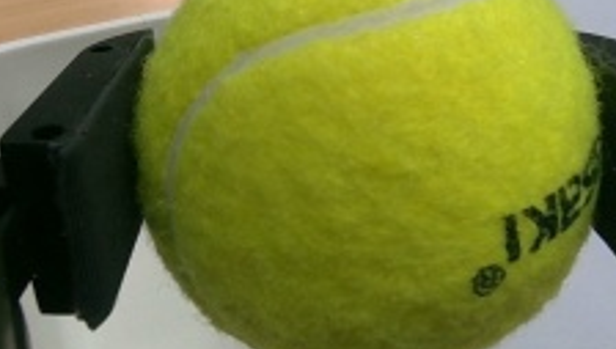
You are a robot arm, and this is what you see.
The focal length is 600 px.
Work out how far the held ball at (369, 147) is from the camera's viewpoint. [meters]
Approximately 0.069 m.
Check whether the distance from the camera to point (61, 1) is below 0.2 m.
No
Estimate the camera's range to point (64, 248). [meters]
Point (64, 248) sits about 0.080 m away.
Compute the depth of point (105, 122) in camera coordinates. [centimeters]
That's 8.4 cm.
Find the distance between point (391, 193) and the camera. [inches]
2.8 in, roughly.
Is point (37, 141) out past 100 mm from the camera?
No
